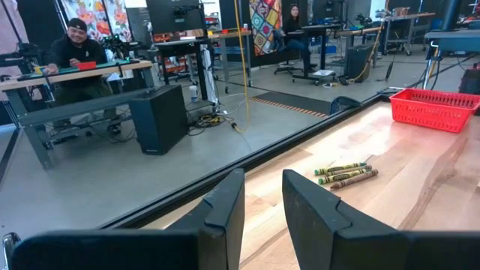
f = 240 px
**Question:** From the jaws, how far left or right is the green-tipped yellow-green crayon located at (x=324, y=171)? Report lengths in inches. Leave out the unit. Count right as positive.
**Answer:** 4.8

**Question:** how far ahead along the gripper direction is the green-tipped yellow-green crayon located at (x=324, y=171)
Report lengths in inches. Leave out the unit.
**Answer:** 10.1

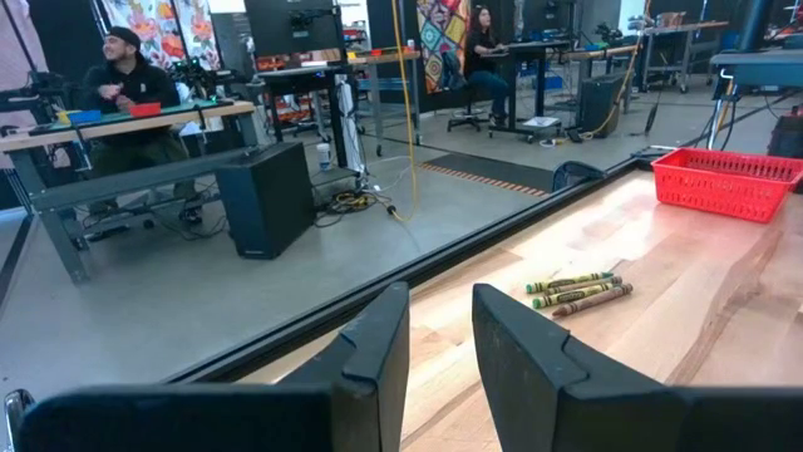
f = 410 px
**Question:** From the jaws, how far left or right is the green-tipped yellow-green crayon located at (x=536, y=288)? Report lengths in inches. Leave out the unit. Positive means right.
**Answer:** 4.6

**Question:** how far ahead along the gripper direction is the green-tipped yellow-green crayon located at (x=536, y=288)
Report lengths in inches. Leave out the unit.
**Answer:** 10.1

